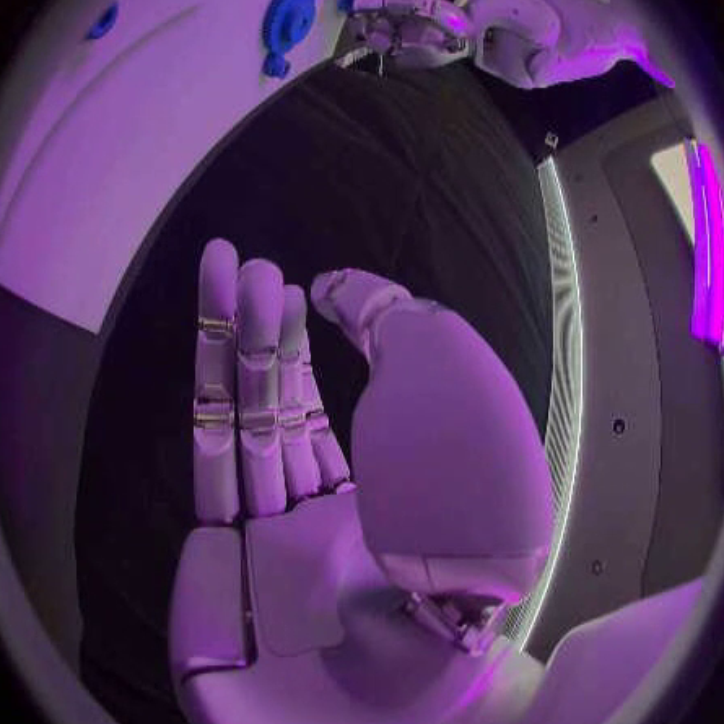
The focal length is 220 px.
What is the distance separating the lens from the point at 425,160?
2.515ft

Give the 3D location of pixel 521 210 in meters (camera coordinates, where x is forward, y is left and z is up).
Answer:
(1.155, -1.117, 0.848)

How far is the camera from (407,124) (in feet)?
2.406

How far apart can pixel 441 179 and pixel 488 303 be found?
50.1cm

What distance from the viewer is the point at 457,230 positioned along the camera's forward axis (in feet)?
2.742

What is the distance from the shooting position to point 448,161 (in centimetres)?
83.3

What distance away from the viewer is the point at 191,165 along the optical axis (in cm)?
12.1

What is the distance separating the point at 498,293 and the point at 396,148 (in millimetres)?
725

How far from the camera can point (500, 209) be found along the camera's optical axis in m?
1.017

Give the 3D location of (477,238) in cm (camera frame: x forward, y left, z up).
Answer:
(89.8, -55.0, 47.1)

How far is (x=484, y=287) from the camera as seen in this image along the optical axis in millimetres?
904

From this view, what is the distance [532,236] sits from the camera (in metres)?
1.215

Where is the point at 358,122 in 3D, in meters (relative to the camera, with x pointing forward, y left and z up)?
(0.618, 0.008, 0.699)

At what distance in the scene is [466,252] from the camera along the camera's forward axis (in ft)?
2.798
